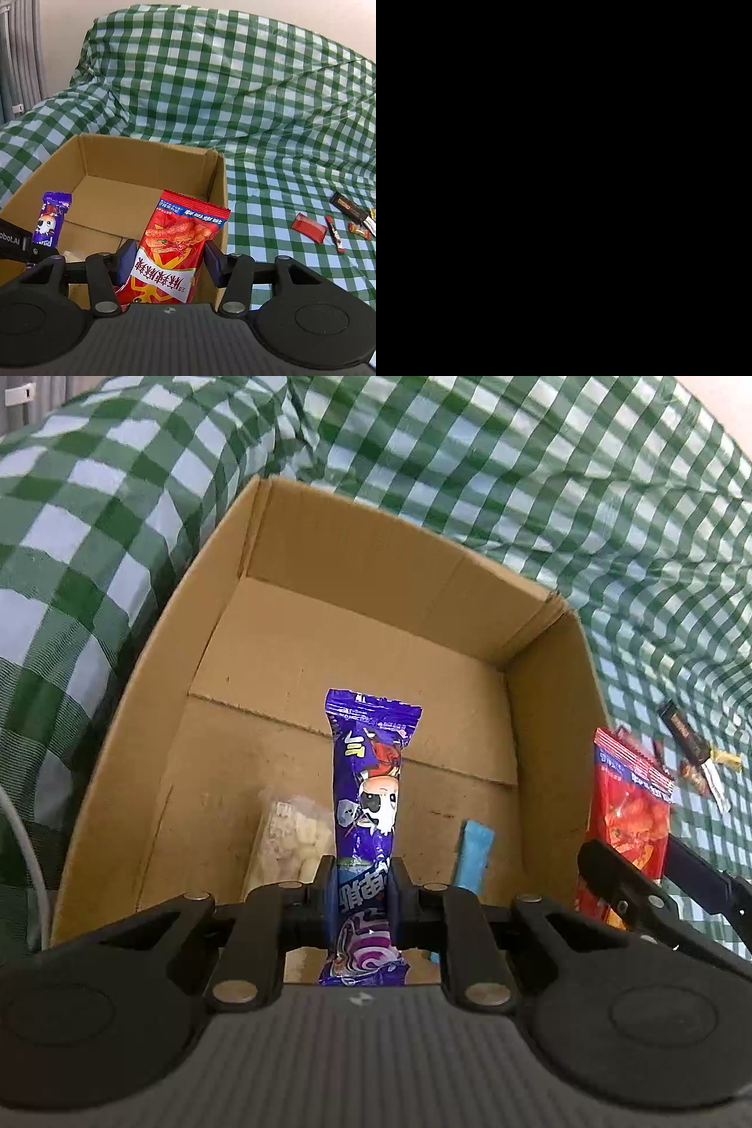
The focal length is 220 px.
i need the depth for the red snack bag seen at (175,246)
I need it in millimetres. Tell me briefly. It's 140 mm away.
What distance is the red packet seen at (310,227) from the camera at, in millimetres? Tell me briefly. The camera is 404 mm from the red packet seen at (310,227).
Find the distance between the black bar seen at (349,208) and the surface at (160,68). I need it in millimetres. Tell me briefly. I get 636 mm.
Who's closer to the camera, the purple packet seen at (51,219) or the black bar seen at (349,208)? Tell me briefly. The purple packet, by the look of it.
